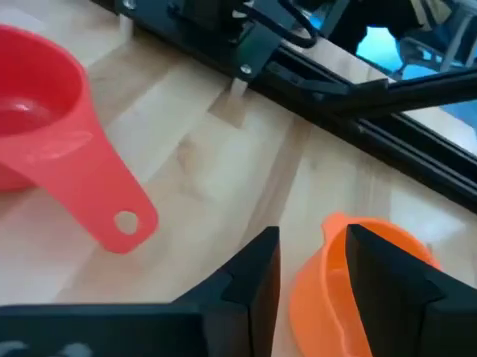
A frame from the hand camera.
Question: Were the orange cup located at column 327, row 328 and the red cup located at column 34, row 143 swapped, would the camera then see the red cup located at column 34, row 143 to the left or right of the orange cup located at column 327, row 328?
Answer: right

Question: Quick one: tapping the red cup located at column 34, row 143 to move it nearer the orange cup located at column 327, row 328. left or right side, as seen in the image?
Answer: left

